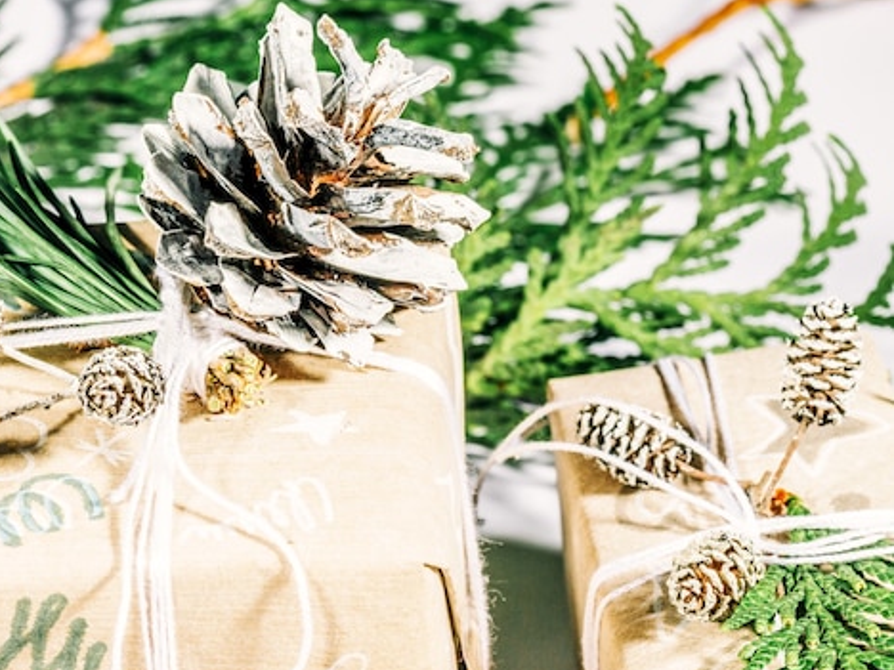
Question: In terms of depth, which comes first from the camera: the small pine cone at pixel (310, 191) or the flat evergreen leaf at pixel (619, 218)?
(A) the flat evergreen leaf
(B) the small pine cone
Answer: B

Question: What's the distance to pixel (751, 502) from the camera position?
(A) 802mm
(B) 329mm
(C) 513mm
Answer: B

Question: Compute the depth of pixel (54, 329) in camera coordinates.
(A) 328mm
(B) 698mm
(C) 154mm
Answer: A

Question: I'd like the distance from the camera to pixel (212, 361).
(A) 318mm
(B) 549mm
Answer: A

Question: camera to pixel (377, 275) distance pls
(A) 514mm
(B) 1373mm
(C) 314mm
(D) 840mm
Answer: C

